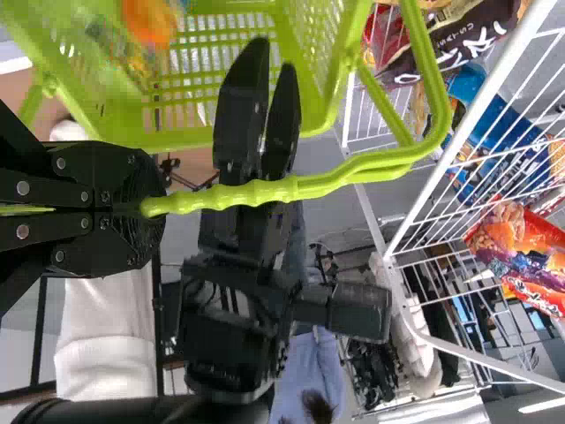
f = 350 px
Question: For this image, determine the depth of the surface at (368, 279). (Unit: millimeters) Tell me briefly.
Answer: 3117 millimetres from the camera.

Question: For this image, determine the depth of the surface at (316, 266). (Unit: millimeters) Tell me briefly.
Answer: 3249 millimetres from the camera.

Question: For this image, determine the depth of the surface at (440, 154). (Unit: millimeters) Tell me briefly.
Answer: 648 millimetres from the camera.

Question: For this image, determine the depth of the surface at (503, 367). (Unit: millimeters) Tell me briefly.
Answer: 569 millimetres from the camera.

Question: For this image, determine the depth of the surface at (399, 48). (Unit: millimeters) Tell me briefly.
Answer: 500 millimetres from the camera.

